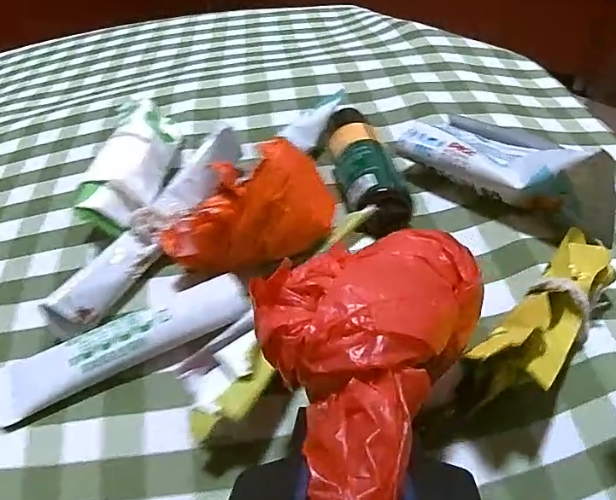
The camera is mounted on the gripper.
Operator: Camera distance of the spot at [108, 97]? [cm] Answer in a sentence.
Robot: Seen from the camera, the spot at [108, 97] lies at a depth of 31.0 centimeters.
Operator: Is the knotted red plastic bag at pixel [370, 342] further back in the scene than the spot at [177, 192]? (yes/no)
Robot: No
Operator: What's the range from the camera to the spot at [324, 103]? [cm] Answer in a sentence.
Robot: The spot at [324, 103] has a depth from the camera of 27.1 centimeters.
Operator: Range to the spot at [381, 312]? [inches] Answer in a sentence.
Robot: From where the picture was taken, the spot at [381, 312] is about 4.2 inches away.
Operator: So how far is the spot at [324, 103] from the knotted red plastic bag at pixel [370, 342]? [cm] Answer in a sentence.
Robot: The spot at [324, 103] and the knotted red plastic bag at pixel [370, 342] sit about 19.3 centimeters from each other.
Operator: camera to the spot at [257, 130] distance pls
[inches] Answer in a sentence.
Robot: In this image, the depth of the spot at [257, 130] is roughly 10.4 inches.
